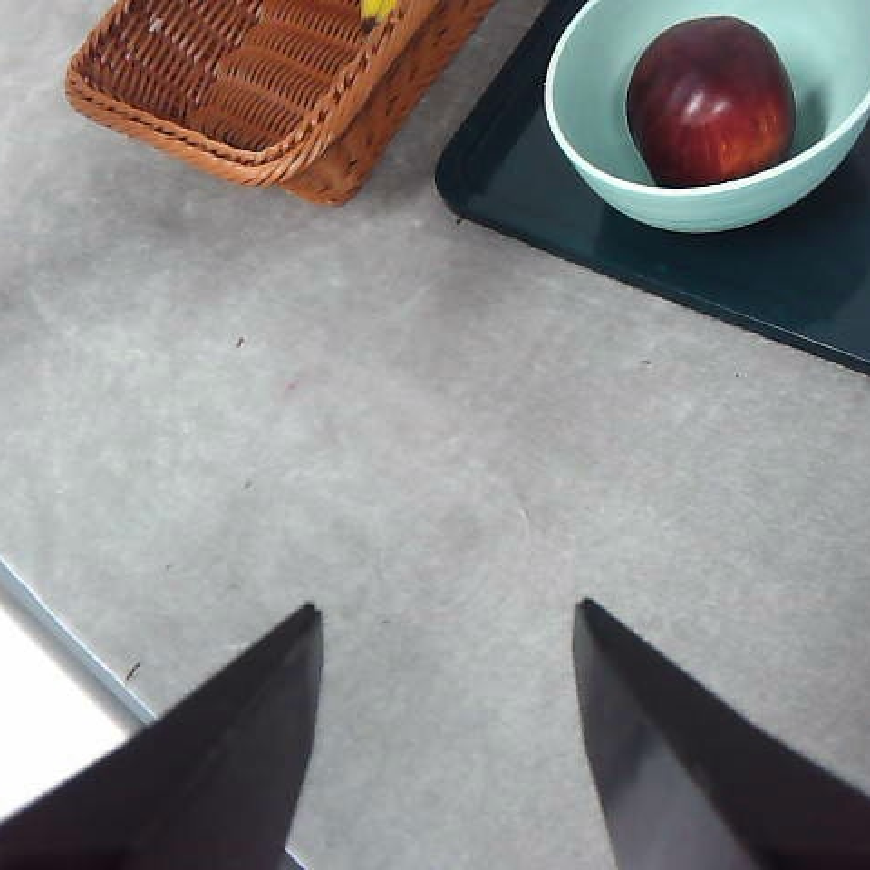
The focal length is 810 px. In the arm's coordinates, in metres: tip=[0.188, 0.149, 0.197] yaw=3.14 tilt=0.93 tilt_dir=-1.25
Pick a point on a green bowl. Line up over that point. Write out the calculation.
Green bowl: pixel (704, 191)
Where the gripper would land: (653, 759)
Error right in the image ≈ 0.048 m
Error up in the image ≈ 0.170 m
Image right, in the arm's axes = (cos(yaw), sin(yaw)) = (cos(3.14), sin(3.14)) = (-1.000, 0.002)
Image up, in the arm's axes = (-sin(yaw), cos(yaw)) = (-0.002, -1.000)
Move = error right × image right + error up × image up = 0.048 × (-1.000, 0.002) + 0.170 × (-0.002, -1.000) = (-0.048, -0.170) m
Goal = tip + move = (0.188, 0.149) + (-0.048, -0.170) = (0.140, -0.021) m
Length of the move = √((-0.048)² + (-0.170)²) = 0.177 m
Lined up before the move (within 0.02 m)? 0.177 ≥ 0.02, so no
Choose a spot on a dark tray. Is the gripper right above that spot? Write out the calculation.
Dark tray: pixel (867, 272)
Where the gripper would land: (653, 759)
Error right in the image ≈ 0.098 m
Error up in the image ≈ 0.162 m
Image right, in the arm's axes = (cos(yaw), sin(yaw)) = (cos(3.14), sin(3.14)) = (-1.000, 0.002)
Image up, in the arm's axes = (-sin(yaw), cos(yaw)) = (-0.002, -1.000)
Move = error right × image right + error up × image up = 0.098 × (-1.000, 0.002) + 0.162 × (-0.002, -1.000) = (-0.098, -0.162) m
Goal = tip + move = (0.188, 0.149) + (-0.098, -0.162) = (0.090, -0.013) m
Length of the move = √((-0.098)² + (-0.162)²) = 0.189 m
Lined up (within 0.02 m)? 0.189 ≥ 0.02, so no
